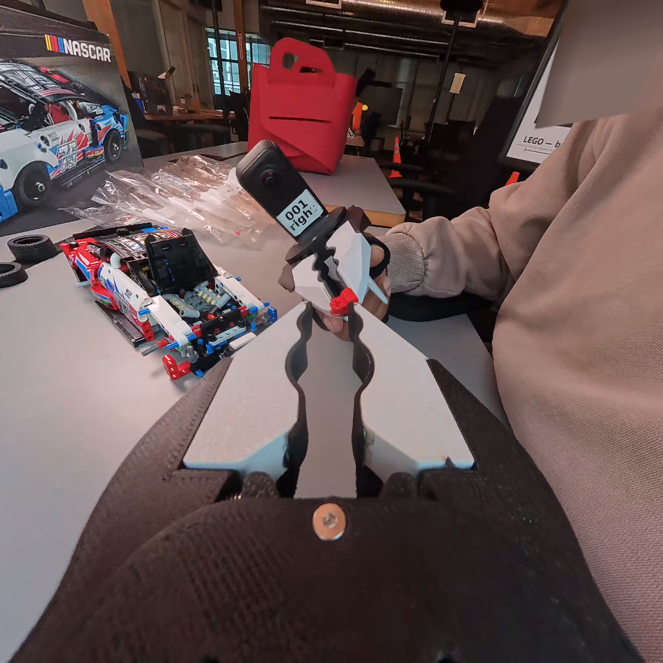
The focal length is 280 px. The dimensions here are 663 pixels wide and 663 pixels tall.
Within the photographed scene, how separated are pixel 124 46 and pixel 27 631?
6.135m

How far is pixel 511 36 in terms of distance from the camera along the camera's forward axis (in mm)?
4659

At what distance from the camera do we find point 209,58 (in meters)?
4.986

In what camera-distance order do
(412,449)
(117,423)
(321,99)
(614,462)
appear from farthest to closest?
(321,99) > (117,423) > (614,462) > (412,449)

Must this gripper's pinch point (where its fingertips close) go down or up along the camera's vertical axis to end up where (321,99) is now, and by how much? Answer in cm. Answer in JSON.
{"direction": "up", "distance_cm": 66.6}

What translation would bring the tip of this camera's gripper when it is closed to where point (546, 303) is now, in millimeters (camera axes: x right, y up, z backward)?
(194, 11, -97)

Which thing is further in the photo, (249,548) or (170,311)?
(170,311)

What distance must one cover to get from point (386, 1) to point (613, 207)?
6942 millimetres

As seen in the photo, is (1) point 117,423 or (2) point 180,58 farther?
(2) point 180,58

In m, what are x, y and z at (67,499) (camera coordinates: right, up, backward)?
(-0.156, -0.100, -0.165)

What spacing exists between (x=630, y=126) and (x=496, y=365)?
0.701 feet

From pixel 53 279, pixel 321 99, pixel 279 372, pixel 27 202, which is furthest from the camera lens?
pixel 321 99

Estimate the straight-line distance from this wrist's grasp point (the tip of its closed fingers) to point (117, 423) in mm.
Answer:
187

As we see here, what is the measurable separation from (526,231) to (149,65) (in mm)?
6189

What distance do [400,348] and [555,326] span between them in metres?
0.209

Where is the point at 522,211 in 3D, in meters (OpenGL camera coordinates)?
(0.222, 0.140, -0.324)

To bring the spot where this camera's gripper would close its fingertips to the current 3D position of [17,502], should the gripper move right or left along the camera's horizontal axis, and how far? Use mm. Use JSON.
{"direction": "left", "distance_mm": 182}

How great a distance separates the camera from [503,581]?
0.043m

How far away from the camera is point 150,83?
233.7 centimetres

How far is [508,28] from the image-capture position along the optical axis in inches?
180.56

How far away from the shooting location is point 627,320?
0.178m

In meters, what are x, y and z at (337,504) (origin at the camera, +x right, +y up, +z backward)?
(0.001, -0.033, -0.053)

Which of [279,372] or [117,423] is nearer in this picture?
[279,372]

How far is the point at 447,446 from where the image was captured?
68 millimetres

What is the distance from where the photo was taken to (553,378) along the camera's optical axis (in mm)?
214

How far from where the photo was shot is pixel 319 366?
274 mm

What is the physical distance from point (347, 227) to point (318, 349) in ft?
0.419
